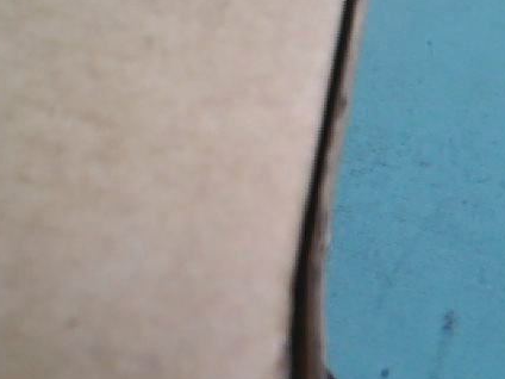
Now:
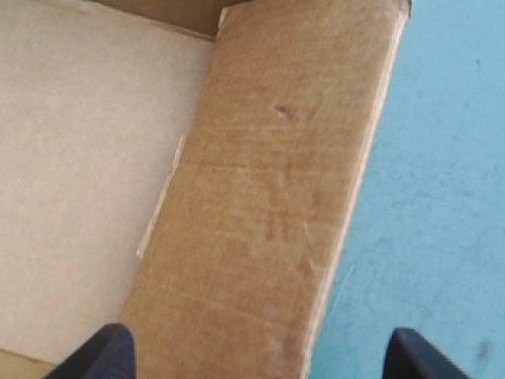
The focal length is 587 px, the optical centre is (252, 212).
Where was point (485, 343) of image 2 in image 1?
[449, 314]
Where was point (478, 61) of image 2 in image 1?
[429, 41]
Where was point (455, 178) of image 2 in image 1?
[412, 148]
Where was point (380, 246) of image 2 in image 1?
[338, 213]
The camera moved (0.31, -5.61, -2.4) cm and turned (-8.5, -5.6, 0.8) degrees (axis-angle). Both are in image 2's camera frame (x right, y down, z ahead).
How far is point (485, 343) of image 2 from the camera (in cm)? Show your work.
Same point in image 1: (449, 314)
Lens distortion: small
Corrected for the turn = (449, 314) rotated by (8.5, 5.6, -0.8) degrees = (513, 225)
Parallax in y = 225 - 343 = -118 px
Pixels from centre = 225 - 212 = 13 px
Depth = (focal length · move down - pixels from centre · move ahead) / parallax = (587 · (-5.61) - 13 · (-2.4)) / (-118) = (-3293.07 - (-31.2)) / (-118) = -3261.87 / (-118) = 27.6 cm
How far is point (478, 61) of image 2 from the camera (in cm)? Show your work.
Same point in image 1: (429, 41)
Lens distortion: small
Corrected for the turn = (429, 41) rotated by (8.5, 5.6, -0.8) degrees = (503, -70)
Parallax in y = -70 - 61 = -131 px
Pixels from centre = -70 - 212 = -282 px
Depth = (focal length · move down - pixels from centre · move ahead) / parallax = (587 · (-5.61) - (-282) · (-2.4)) / (-131) = (-3293.07 - 676.8) / (-131) = -3969.87 / (-131) = 30.3 cm
